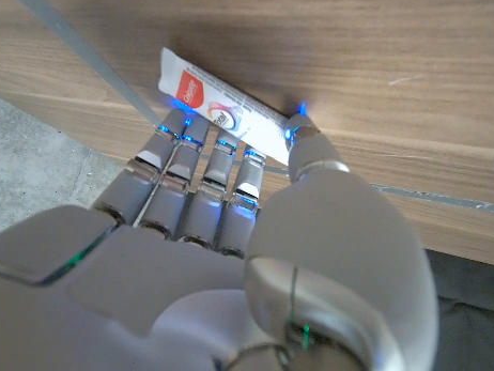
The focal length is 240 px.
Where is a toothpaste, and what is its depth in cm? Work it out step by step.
Position in the image: (217, 102)
Endpoints: (214, 123), (235, 89)
Apparent size = sqrt((235 - 214)^2 + (123 - 89)^2) = 40 px
Actual size ≈ 2.0 cm
Distance from the camera = focal length * actual size / apparent size = 240 * 2.0 / 40 = 12.0 cm
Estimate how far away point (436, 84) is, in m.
0.10
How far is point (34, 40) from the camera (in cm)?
14.9
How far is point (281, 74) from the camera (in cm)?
11.7
